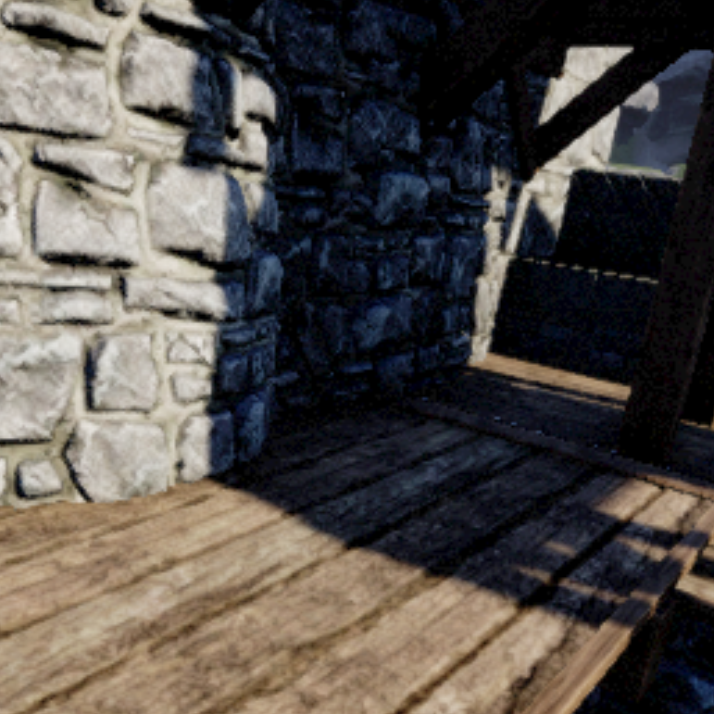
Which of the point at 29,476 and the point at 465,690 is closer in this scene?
the point at 465,690

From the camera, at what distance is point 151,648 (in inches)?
119

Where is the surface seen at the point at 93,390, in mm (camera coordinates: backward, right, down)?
(-4096, -1257, 172)

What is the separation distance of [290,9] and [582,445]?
3437 millimetres

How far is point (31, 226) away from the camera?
3922mm

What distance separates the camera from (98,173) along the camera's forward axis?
402 centimetres

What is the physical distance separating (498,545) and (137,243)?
7.52 ft

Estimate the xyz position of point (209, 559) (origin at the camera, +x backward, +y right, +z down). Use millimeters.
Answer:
(-3769, -652, 898)

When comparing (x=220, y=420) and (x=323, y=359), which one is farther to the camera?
(x=323, y=359)

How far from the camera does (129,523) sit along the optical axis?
13.1 feet

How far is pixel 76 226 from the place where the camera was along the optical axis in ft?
13.1

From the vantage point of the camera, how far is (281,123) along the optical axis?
576 centimetres

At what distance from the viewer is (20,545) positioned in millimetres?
3612

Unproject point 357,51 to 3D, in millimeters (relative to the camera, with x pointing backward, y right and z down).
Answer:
(-6174, -33, -2004)

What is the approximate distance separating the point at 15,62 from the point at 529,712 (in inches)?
129

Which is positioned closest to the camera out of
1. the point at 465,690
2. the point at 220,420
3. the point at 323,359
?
the point at 465,690

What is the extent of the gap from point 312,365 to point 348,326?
0.44 metres

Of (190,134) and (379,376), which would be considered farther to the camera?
(379,376)

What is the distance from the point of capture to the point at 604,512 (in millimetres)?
5143

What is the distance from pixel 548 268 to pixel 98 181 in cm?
640

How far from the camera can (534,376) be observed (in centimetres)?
898

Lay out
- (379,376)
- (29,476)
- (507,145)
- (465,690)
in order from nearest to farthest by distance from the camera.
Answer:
(465,690)
(29,476)
(379,376)
(507,145)

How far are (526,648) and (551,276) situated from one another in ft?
21.6
